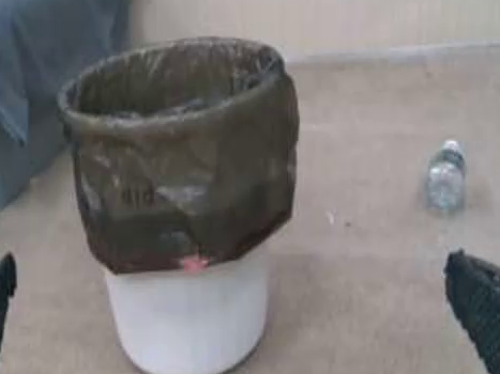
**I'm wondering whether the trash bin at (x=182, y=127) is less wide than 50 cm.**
Yes.

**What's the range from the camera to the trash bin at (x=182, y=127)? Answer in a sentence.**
The depth is 43.2 cm.

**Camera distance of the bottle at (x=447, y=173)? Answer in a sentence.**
The camera is 82.4 cm from the bottle at (x=447, y=173).

